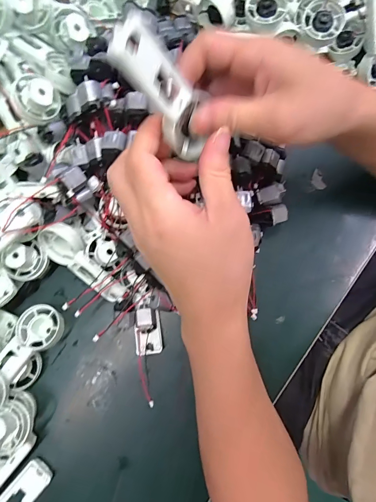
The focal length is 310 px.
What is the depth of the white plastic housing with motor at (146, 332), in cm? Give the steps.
Edge pixels: (144, 307), (148, 355)
Actual size ≈ 4.7 cm
Size in pixels = sqrt((148 - 144)^2 + (355 - 307)^2) = 48 px
Depth = focal length * actual size / size in pixels = 310 * 4.7 / 48 = 30.4 cm
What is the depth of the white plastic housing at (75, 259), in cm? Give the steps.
Edge pixels: (47, 226), (115, 302)
Actual size ≈ 9.5 cm
Size in pixels = sqrt((115 - 47)^2 + (302 - 226)^2) = 102 px
Depth = focal length * actual size / size in pixels = 310 * 9.5 / 102 = 28.9 cm
